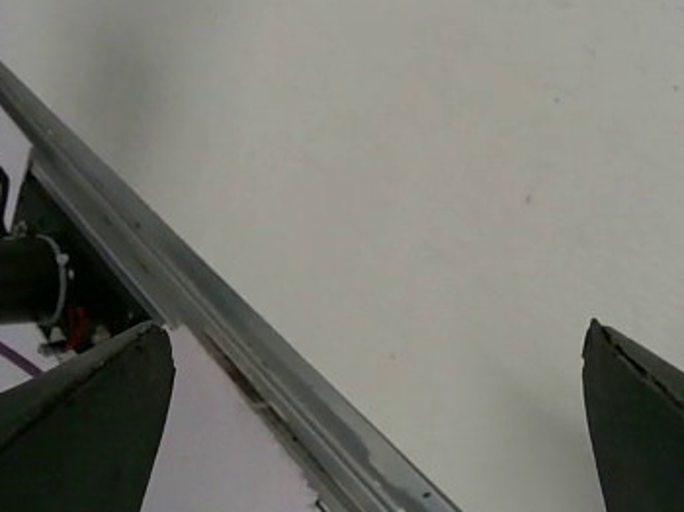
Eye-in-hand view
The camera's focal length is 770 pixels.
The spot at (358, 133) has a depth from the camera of 0.376 meters.
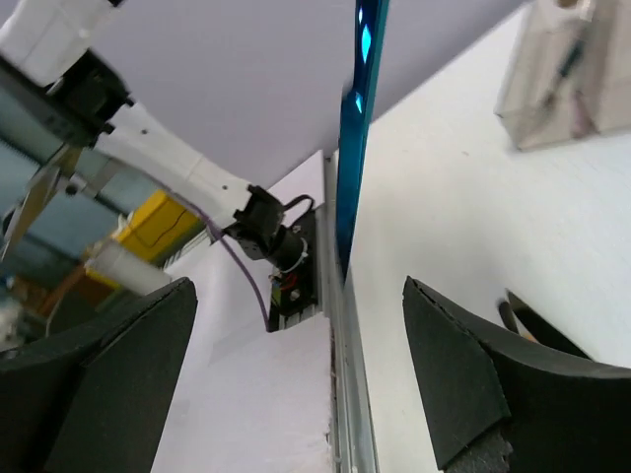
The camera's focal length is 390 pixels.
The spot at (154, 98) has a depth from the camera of 0.769 meters.
